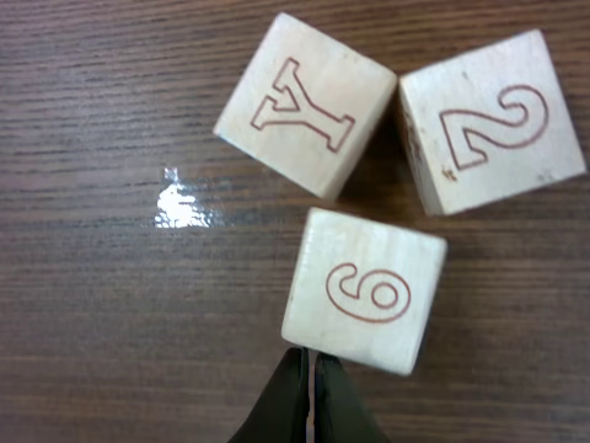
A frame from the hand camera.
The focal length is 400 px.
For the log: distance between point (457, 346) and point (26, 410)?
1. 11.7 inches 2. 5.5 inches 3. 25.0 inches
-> 2
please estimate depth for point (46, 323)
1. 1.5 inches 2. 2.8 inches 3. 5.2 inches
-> 3
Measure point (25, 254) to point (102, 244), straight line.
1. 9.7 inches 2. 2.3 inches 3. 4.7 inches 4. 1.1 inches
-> 4
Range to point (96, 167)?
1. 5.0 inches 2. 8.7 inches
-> 1
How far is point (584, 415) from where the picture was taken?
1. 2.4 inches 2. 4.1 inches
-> 2
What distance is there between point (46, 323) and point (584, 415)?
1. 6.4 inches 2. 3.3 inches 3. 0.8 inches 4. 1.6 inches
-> 1
